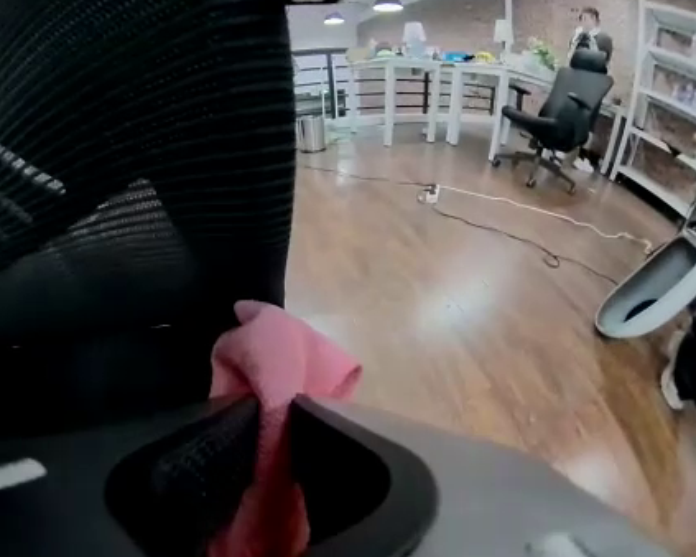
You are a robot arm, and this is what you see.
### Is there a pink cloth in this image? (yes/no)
yes

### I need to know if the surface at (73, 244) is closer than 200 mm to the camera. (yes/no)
yes

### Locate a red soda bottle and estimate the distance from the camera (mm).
I can't answer that: there isn't a red soda bottle in the photo.

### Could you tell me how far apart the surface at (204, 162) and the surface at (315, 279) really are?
~816 mm

